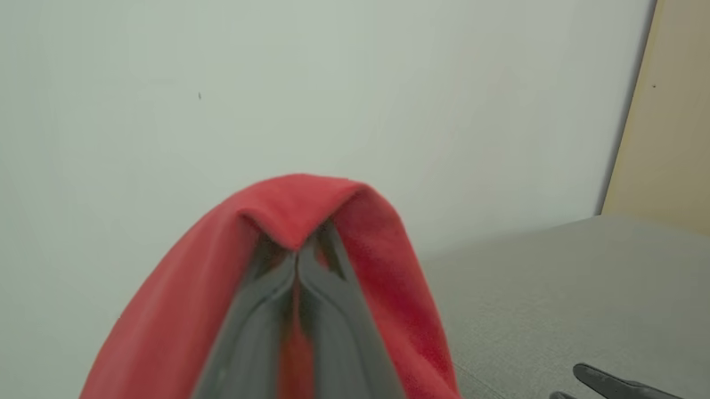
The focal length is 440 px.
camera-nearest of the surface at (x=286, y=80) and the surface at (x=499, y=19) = the surface at (x=286, y=80)
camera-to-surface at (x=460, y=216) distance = 101.6 cm
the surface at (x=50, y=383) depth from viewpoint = 50.3 cm
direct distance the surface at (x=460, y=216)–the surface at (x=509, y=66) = 34.2 cm
